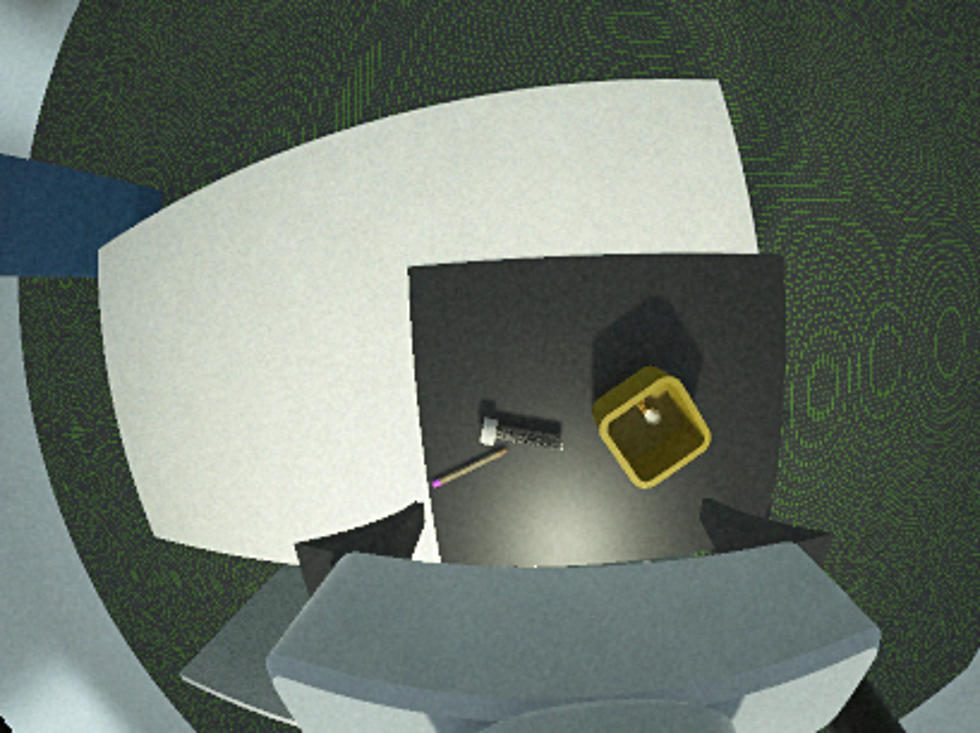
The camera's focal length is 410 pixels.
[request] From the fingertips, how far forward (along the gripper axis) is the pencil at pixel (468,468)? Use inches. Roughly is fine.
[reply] 13 in
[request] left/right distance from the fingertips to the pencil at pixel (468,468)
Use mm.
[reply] left: 97 mm
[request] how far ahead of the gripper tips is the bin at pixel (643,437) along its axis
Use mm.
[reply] 325 mm
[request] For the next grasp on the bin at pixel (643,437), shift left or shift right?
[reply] right
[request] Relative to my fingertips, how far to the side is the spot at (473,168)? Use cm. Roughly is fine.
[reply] left: 9 cm
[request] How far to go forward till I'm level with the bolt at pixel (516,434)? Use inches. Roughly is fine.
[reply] 12 in
